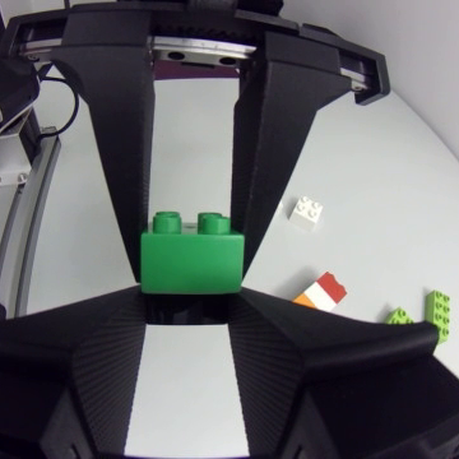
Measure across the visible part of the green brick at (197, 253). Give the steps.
Real span ≈ 3.1 cm
Endpoints: (142, 253), (242, 253)
Span in pixels = 242 - 142 = 100 px
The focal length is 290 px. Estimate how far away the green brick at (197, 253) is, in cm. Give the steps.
Distance = focal length · real span / span in pixels = 290 · 3.1 / 100 = 9.0 cm
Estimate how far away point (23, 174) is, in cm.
30.9
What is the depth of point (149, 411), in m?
0.20
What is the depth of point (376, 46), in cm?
70.3
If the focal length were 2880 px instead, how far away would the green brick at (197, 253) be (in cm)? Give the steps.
Distance = focal length · real span / span in pixels = 2880 · 3.1 / 100 = 89.3 cm
